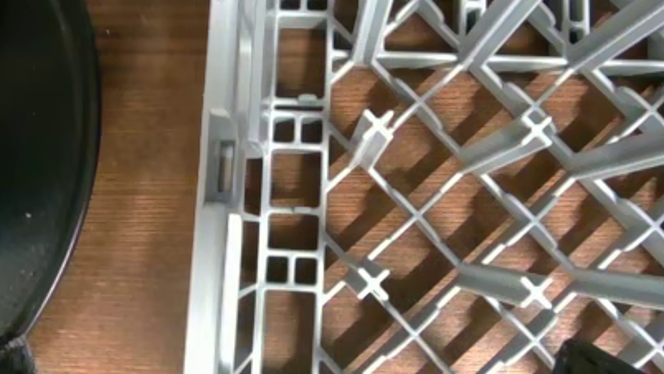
**Question:** Point (278, 204) is how far from the camera? Measure in inches. Tell me briefly.
**Answer:** Looks like 10.6 in.

**Question:** What distance separates point (326, 43) from point (278, 204)? Measure in inches. Tell me briefly.
**Answer:** Just about 3.3 in.

**Question:** Work out how far point (435, 260) is from the camera's viewpoint. Measure in inches. Tell me briefly.
**Answer:** Looks like 10.8 in.

**Question:** How much distance separates the camera from point (296, 149)? Measure in inches. Tell me briefly.
**Answer:** Close to 10.3 in.

**Question:** How far from the camera would you say point (63, 126) is? Measure in inches. Tell me briefly.
**Answer:** Estimated at 10.6 in.

**Question:** Report the depth value at point (595, 12). Measure in inches. Tell me briefly.
**Answer:** Approximately 11.1 in.

**Question:** Compute the depth of point (326, 43) in camera coordinates. Measure in inches. Tell me briefly.
**Answer:** Roughly 10.4 in from the viewpoint.

**Question:** camera to point (136, 57) distance pls
Measure in inches. Tell me briefly.
**Answer:** Looks like 11.0 in.

